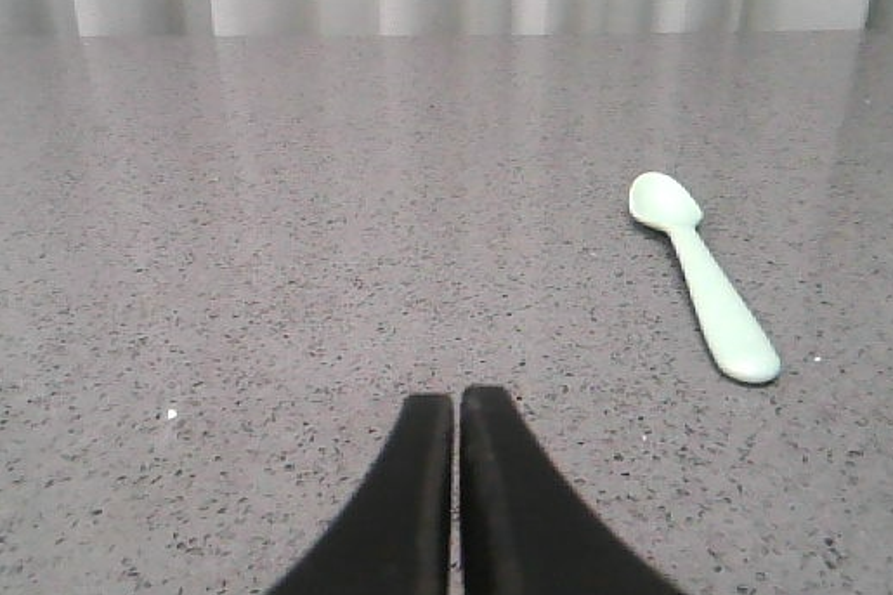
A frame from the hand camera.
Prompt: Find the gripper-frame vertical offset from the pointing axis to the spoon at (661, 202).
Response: Move the gripper 2.6 inches down.

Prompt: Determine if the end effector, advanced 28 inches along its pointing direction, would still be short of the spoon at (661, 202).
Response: no

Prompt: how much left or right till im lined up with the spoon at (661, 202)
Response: Best guess: 4.2 inches right.

